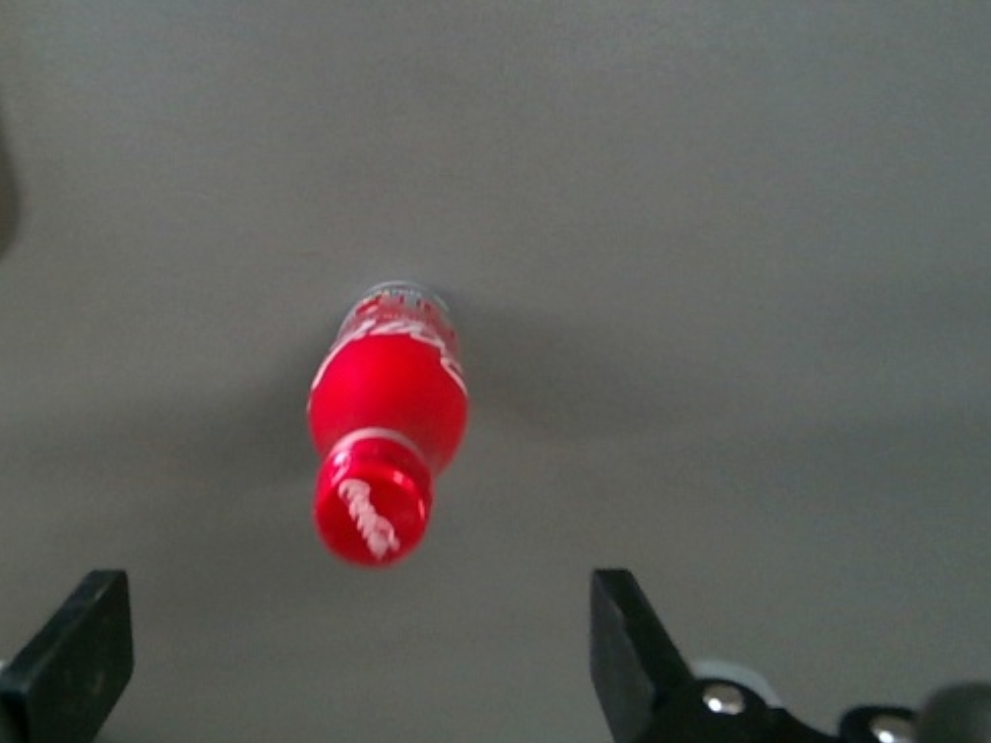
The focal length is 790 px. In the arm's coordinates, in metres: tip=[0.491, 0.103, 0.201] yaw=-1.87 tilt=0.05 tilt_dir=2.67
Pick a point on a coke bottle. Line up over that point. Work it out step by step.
Coke bottle: at (388, 396)
Going straight down, the gripper lands at: (356, 555)
Offset right in the picture ≈ 0.006 m
Offset up in the picture ≈ 0.024 m
Picture right, in the arm's axes = (cos(yaw), sin(yaw)) = (cos(-1.87), sin(-1.87)) = (-0.295, -0.956)
Picture up, in the arm's axes = (-sin(yaw), cos(yaw)) = (0.956, -0.295)
Move = offset right · picture right + offset up · picture up = 0.006 · (-0.295, -0.956) + 0.024 · (0.956, -0.295) = (0.021, -0.013) m
Goal = tip + move = (0.491, 0.103) + (0.021, -0.013) = (0.512, 0.090) m
Length of the move = √(0.021² + (-0.013)²) = 0.025 m
Lined up already (within 0.02 m)? 0.025 ≥ 0.02, so no
